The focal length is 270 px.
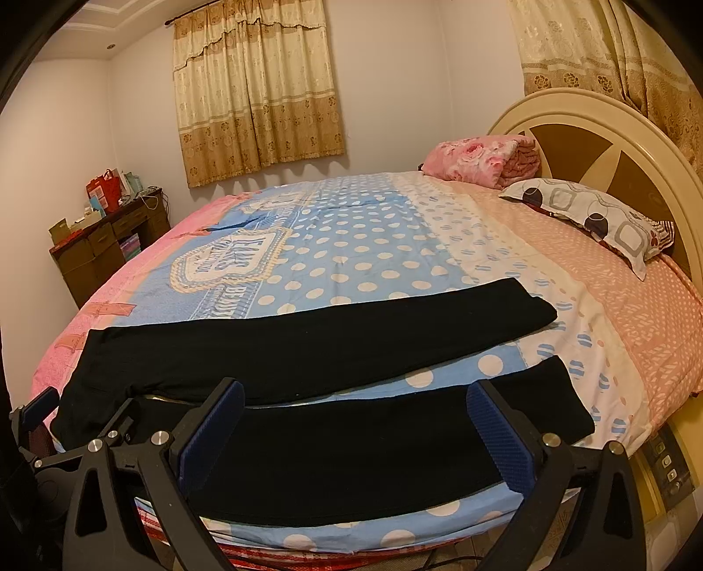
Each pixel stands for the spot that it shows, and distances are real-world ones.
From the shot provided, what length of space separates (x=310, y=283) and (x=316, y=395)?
0.784ft

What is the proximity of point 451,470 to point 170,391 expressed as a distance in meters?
0.348

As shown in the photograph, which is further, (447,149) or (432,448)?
(447,149)

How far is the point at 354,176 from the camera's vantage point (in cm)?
141.6

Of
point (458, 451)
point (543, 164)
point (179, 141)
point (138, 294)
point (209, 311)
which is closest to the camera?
point (458, 451)

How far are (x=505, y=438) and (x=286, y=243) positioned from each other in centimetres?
64.5

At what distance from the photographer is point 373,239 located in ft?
1.980

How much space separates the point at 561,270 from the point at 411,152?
6.847 feet

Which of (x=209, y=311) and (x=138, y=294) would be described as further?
(x=138, y=294)

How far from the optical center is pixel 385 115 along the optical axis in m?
1.894

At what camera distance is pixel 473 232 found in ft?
1.978

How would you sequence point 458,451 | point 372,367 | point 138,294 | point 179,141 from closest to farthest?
point 458,451
point 372,367
point 138,294
point 179,141

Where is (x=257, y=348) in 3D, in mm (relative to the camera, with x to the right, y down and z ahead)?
(-131, 62, 345)

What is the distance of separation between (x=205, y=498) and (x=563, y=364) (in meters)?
0.440

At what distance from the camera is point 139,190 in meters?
1.893

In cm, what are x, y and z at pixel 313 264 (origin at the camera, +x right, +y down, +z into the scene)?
(-8.2, -7.6, 53.7)

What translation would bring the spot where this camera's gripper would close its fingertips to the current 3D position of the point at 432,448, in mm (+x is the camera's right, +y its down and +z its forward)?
(72, 102, 93)

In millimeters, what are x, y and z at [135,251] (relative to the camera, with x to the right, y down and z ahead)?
(-1863, -429, 1706)

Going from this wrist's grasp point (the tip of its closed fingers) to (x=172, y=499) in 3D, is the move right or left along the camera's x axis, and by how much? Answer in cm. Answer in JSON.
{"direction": "left", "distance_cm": 4.6}

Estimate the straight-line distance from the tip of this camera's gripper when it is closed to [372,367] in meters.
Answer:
0.181

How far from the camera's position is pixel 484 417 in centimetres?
9.2

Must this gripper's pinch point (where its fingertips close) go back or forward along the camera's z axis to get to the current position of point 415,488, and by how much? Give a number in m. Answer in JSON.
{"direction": "forward", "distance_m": 0.066}

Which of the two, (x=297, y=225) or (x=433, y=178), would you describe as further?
(x=433, y=178)

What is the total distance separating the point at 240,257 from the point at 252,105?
197.1cm

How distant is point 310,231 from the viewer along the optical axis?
2.286 feet

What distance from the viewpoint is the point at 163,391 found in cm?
28.7

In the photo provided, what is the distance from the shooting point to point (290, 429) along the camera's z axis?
251 mm
